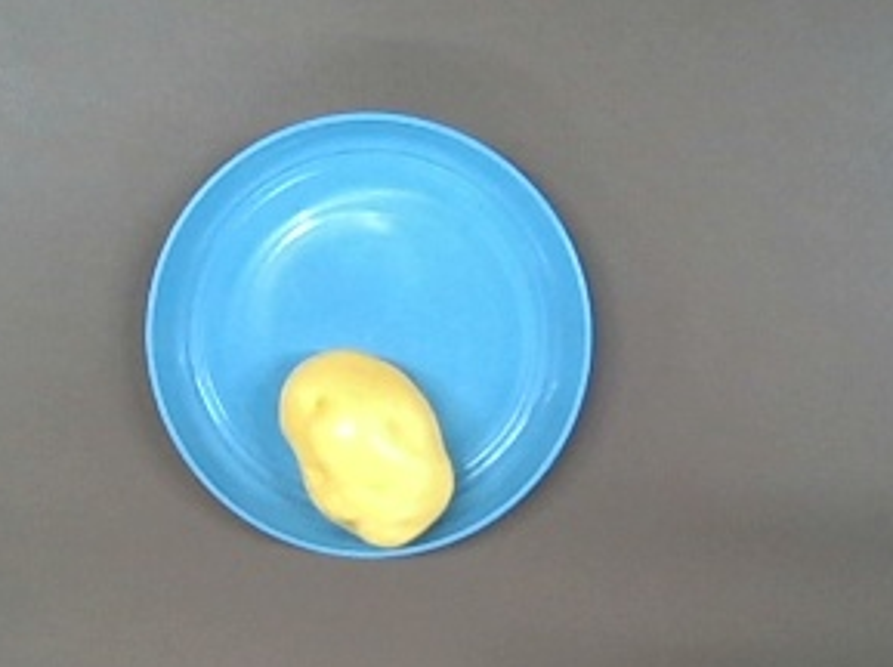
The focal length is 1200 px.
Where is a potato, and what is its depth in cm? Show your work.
Pixel: (366, 446)
Opposite edges: (329, 352), (407, 541)
Apparent span = √((407 − 329)² + (541 − 352)²) = 204 px
True span ≈ 9.1 cm
Depth = focal length × true span / apparent span = 1200 × 9.1 / 204 = 53.5 cm
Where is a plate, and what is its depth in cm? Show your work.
Pixel: (381, 236)
Opposite edges: (146, 336), (594, 336)
Apparent span = 594 − 146 = 448 px
True span ≈ 20.2 cm
Depth = focal length × true span / apparent span = 1200 × 20.2 / 448 = 54.1 cm
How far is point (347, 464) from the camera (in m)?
0.526
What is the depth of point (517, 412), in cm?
55.2
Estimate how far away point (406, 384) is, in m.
0.537
